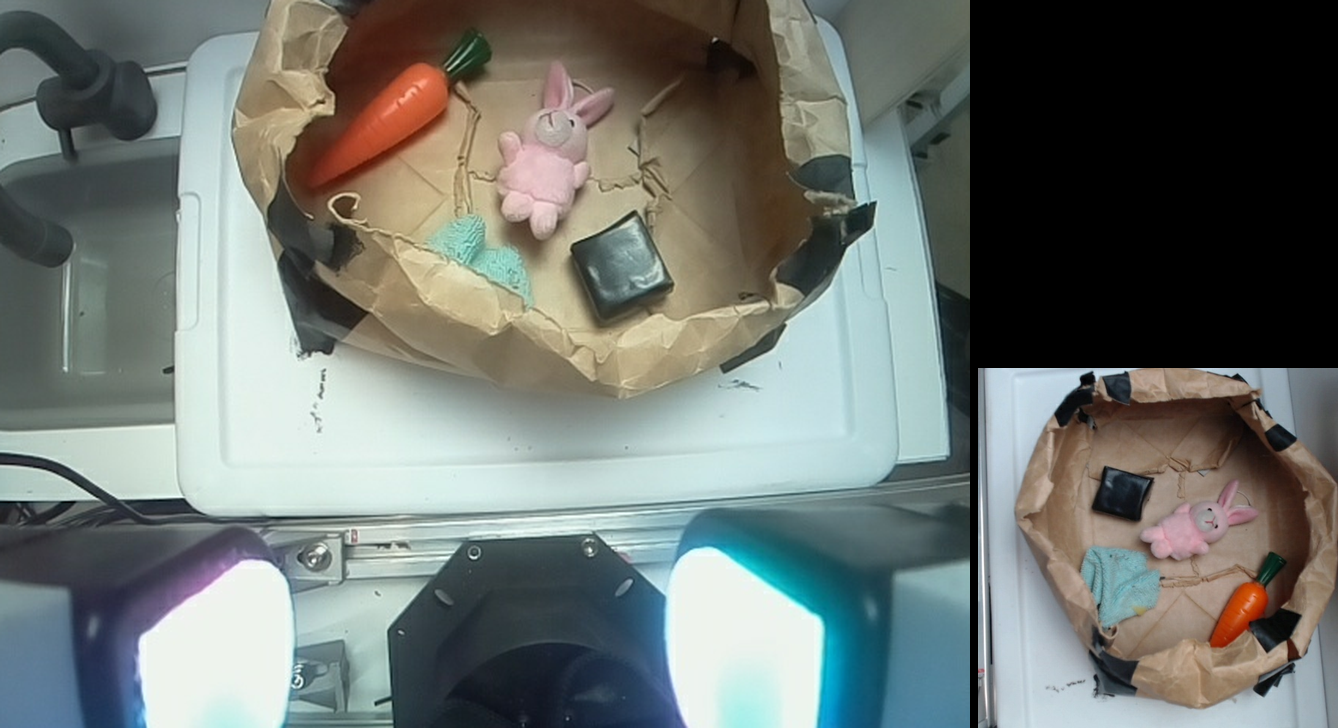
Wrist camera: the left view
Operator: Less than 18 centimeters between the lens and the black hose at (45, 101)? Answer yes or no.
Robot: no
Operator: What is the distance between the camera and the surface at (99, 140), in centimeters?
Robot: 31.5 centimeters
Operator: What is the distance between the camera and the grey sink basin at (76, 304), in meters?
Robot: 0.307 meters
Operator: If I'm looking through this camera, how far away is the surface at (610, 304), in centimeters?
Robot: 27.6 centimeters
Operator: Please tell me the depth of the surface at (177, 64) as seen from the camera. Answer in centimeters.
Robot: 32.0 centimeters
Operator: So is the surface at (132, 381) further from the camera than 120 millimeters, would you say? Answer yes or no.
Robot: yes
